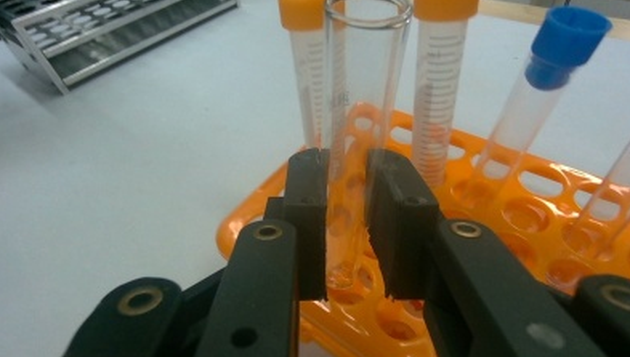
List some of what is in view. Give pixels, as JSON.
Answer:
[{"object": "clear open tube", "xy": [358, 111]}, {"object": "orange rack", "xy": [494, 223]}]

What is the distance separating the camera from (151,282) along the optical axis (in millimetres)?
63

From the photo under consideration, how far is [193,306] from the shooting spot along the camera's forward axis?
0.066 m

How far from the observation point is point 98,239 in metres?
0.220

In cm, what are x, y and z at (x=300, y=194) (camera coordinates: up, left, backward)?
(-0.4, 0.3, -8.1)

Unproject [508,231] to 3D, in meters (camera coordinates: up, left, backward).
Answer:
(-0.021, -0.078, -0.138)

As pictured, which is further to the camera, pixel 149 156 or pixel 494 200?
pixel 149 156

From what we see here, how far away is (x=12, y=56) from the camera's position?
424mm

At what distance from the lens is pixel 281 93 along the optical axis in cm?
31.4

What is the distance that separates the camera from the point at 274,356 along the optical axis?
4.6 centimetres

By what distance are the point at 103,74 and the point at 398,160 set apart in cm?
38.7

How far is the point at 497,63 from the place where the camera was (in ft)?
1.031

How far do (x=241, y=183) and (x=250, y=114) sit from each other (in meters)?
0.080

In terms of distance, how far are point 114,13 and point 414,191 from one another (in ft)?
1.334

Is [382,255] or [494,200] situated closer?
[382,255]

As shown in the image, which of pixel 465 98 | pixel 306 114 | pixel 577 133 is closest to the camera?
pixel 306 114

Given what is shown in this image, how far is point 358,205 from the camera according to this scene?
3.49 inches

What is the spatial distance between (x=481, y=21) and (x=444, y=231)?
383 mm
